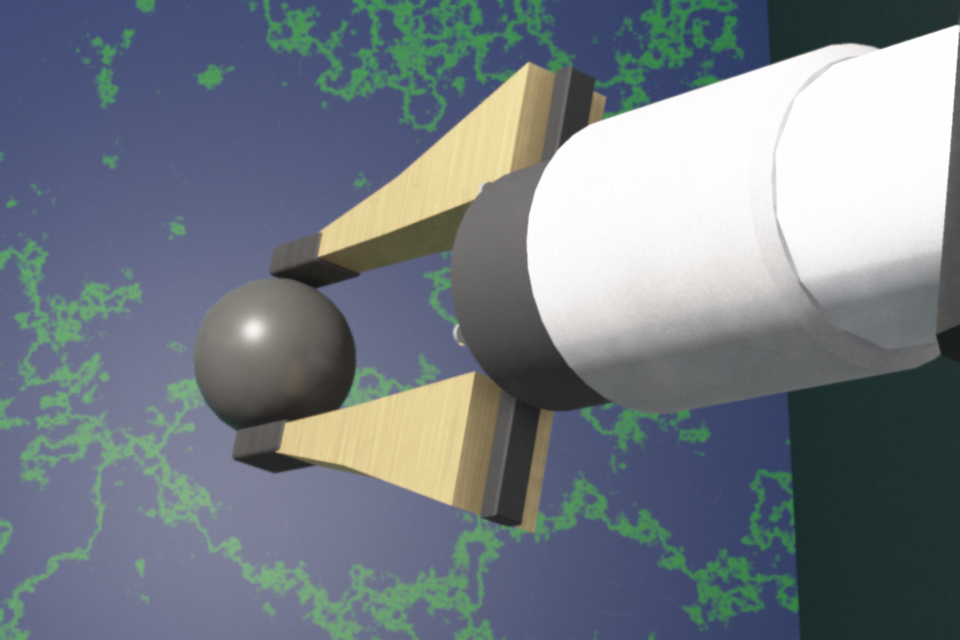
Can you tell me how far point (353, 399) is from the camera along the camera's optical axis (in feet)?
5.93

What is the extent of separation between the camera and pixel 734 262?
1.698 feet

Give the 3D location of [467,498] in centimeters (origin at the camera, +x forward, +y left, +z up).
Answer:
(60.1, 0.3, -4.0)

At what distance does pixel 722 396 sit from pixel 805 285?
5.2 cm

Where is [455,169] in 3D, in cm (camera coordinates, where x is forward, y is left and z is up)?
(64.5, 0.6, 3.6)

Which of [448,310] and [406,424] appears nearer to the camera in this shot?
[406,424]

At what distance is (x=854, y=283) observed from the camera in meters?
0.50

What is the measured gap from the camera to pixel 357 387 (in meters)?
1.81

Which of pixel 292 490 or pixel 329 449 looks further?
pixel 292 490

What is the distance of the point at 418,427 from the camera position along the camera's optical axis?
0.62m

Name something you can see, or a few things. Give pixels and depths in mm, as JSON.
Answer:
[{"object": "ball", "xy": [274, 354], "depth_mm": 688}]

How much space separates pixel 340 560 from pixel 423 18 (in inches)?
14.93

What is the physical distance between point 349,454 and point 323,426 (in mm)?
18

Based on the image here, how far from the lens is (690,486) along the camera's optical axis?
70.59 inches

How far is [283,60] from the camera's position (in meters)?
1.85

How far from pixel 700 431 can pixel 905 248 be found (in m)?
1.32

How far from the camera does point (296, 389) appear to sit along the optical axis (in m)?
0.69

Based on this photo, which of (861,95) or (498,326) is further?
(498,326)
